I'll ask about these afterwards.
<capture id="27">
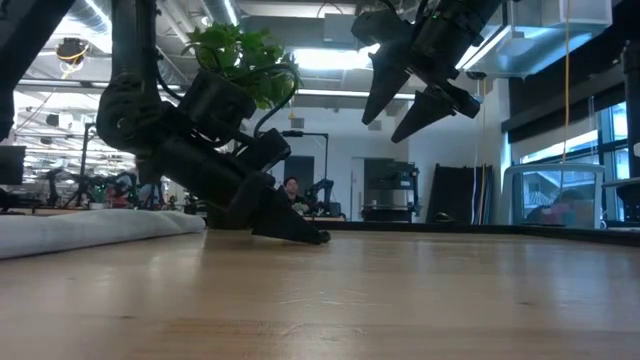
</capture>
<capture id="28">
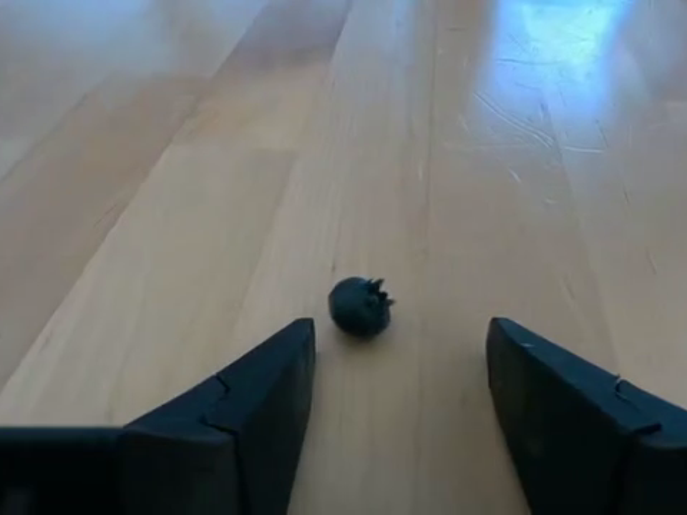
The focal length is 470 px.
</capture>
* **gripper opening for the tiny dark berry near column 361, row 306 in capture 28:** 1.5 cm
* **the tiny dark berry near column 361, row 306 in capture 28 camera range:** 10.8 cm
